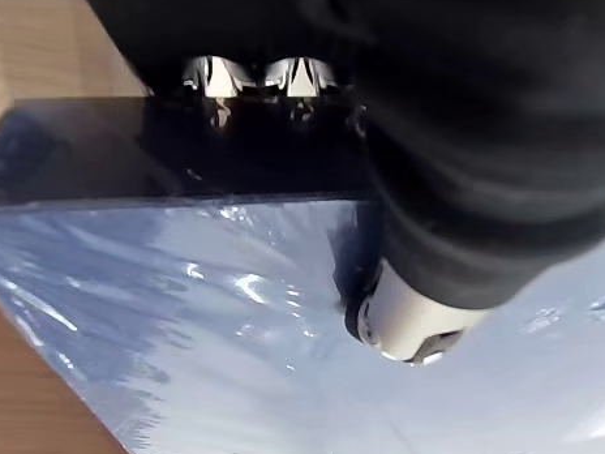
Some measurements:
1. From the camera, how far is the folder at (280,359)? Answer in a sentence.
The folder at (280,359) sits about 11.7 cm away.
2. Determine whether pixel (265,93) is located at a distance greater than 4 cm from the camera. Yes or no?
Yes
3. Does pixel (574,179) appear deeper in the image than pixel (164,120)? Yes or no?
No
